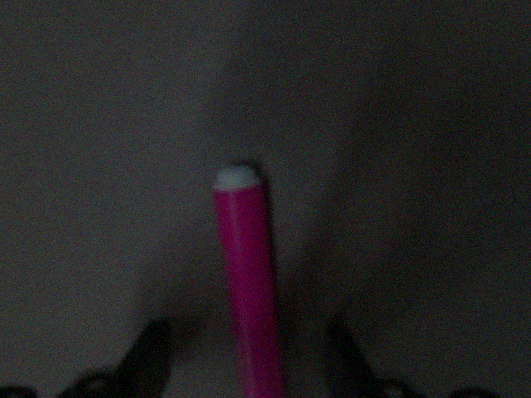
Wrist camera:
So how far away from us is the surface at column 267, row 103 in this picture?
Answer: roughly 5.3 inches
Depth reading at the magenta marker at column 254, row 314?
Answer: roughly 5.3 inches
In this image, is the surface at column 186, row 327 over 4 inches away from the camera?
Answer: yes
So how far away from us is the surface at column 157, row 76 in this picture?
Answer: roughly 5.4 inches
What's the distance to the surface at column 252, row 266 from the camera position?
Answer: roughly 5.1 inches
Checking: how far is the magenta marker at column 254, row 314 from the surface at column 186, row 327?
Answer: roughly 1.3 inches
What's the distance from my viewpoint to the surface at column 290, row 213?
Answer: roughly 5.5 inches
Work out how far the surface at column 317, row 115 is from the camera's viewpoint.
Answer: roughly 5.2 inches
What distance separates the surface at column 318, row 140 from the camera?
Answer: roughly 5.3 inches
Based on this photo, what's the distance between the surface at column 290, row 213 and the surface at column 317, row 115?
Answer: roughly 1.3 inches
